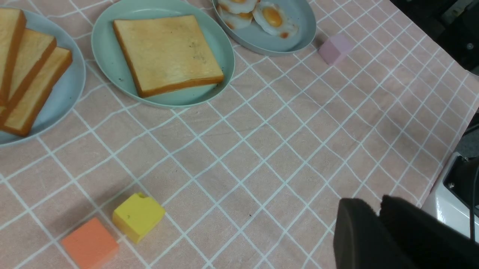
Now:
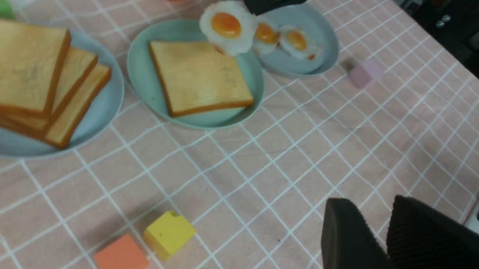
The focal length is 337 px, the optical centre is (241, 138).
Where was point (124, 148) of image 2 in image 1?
[89, 132]
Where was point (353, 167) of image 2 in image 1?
[323, 141]
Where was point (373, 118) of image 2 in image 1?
[342, 93]
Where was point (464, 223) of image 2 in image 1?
[431, 190]
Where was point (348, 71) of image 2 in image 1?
[318, 47]
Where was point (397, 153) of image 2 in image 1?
[367, 126]
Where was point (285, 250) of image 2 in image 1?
[257, 225]
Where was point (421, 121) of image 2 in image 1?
[389, 94]
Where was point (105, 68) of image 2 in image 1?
[65, 50]
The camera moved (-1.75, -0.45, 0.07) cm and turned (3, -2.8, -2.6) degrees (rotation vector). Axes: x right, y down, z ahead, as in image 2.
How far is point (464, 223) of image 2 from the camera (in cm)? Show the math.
In image 1: (431, 190)
Lens distortion: small
Corrected for the turn = (431, 190) rotated by (-3, 2.8, 2.6) degrees = (452, 219)
Shift in x = 452 - 464 = -12 px
Pixels from centre = 452 - 241 = 211 px
Depth = (focal length * move right - pixels from centre * move ahead) / shift = (337 * (-1.75) - 211 * 0.07) / (-12) = (-589.75 - 14.77) / (-12) = -604.52 / (-12) = 50.4 cm
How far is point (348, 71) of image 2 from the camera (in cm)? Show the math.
In image 1: (318, 47)
Lens distortion: small
Corrected for the turn = (318, 47) rotated by (-3, 2.8, 2.6) degrees = (338, 69)
Shift in x = 338 - 348 = -10 px
Pixels from centre = 338 - 241 = 97 px
Depth = (focal length * move right - pixels from centre * move ahead) / shift = (337 * (-1.75) - 97 * 0.07) / (-10) = (-589.75 - 6.79) / (-10) = -596.54 / (-10) = 59.7 cm
